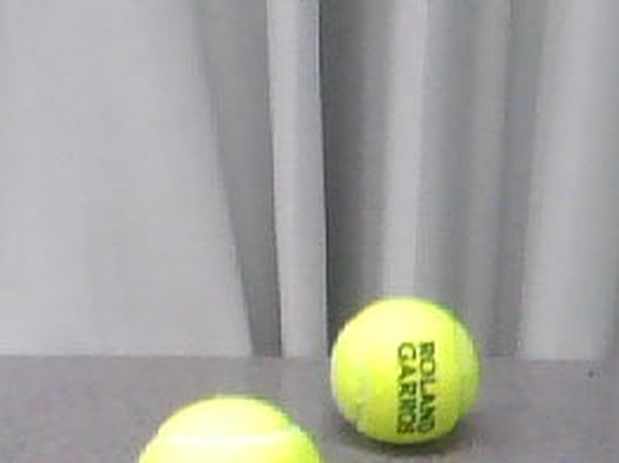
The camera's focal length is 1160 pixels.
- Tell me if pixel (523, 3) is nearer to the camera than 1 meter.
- Yep
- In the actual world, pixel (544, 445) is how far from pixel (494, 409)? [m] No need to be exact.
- 0.05 meters
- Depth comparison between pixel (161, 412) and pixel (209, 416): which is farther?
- Pixel (161, 412)
